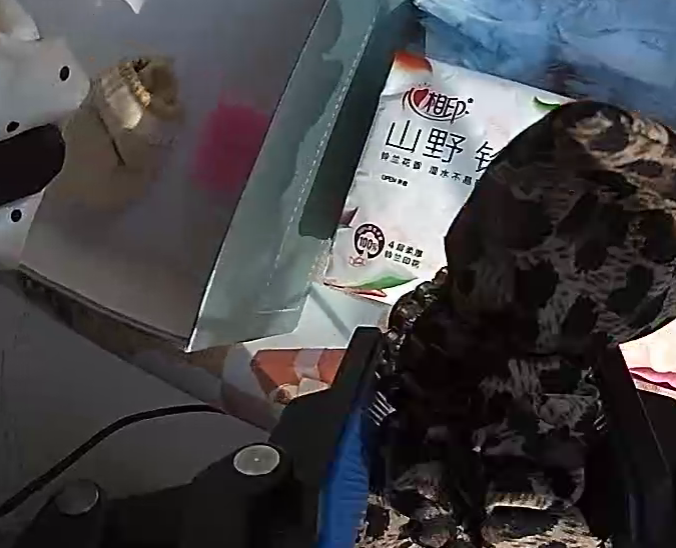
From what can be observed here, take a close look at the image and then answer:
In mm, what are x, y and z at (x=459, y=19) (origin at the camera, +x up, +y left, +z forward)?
(110, -50, 246)

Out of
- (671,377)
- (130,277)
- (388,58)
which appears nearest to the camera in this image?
(671,377)

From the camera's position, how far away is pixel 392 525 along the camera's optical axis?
9.6 centimetres

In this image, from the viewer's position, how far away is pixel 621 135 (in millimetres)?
71

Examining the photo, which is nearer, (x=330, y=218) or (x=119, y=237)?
(x=330, y=218)

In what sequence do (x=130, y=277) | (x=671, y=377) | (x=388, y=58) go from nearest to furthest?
1. (x=671, y=377)
2. (x=388, y=58)
3. (x=130, y=277)

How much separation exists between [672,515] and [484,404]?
32mm

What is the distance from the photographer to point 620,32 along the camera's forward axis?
21.8cm

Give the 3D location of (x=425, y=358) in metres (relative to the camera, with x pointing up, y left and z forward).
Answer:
(-0.014, -0.014, 0.104)

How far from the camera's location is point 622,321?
0.269 ft

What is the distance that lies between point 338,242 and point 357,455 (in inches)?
5.64

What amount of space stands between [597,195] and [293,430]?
0.057 m

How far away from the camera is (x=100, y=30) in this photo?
1.119ft

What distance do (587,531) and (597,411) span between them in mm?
18

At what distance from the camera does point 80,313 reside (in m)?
0.347

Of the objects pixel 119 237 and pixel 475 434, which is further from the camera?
pixel 119 237

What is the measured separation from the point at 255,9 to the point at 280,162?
144 millimetres

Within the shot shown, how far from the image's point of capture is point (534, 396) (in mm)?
86

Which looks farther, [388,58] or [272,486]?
[388,58]

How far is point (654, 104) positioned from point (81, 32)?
1.071 ft

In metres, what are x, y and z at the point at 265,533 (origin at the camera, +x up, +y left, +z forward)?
(-0.034, 0.011, 0.077)

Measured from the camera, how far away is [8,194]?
114 mm

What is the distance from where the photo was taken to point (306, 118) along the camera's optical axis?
21.6 cm
